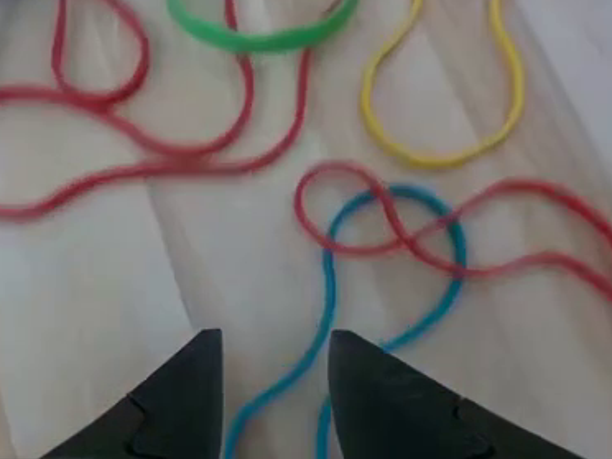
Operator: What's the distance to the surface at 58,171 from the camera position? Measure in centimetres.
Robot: 12.2 centimetres
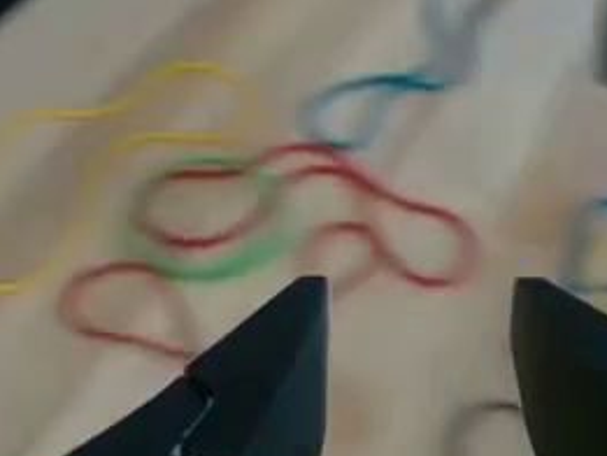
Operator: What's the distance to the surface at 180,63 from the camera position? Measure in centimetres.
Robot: 33.4 centimetres
